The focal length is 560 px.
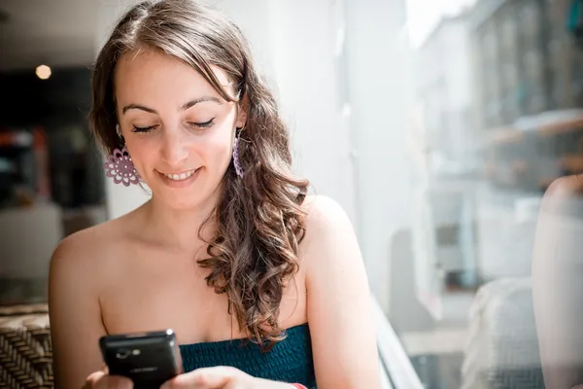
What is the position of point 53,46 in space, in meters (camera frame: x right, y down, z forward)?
(-0.41, -0.26, 0.98)

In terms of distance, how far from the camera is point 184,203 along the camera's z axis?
0.91m

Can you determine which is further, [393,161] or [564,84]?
[393,161]

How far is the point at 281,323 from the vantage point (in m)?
1.05

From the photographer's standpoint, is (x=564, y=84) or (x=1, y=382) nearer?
(x=564, y=84)

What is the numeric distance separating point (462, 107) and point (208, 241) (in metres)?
0.70

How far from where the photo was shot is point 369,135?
1062mm

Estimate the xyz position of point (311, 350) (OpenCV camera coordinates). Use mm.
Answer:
(39, 305, 1098)

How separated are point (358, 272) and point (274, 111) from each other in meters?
0.33

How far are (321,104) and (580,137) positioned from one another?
43 cm

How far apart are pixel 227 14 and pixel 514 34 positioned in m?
0.45

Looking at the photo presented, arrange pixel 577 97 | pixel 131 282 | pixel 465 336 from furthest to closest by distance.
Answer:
pixel 465 336
pixel 131 282
pixel 577 97

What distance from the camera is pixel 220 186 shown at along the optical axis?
0.97 meters

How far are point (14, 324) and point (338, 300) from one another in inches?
25.3

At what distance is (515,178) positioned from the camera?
0.85 meters

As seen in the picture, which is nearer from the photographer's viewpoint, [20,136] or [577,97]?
[577,97]

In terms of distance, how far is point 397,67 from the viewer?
1.15 metres

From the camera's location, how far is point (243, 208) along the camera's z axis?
3.26 feet

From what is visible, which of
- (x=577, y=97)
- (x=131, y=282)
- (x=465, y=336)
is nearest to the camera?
(x=577, y=97)

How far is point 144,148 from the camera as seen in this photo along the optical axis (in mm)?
842

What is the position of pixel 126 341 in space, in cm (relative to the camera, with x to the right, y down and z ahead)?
(-21, 19, 71)

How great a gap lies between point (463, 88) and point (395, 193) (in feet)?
1.11

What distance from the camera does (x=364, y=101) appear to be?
3.44ft
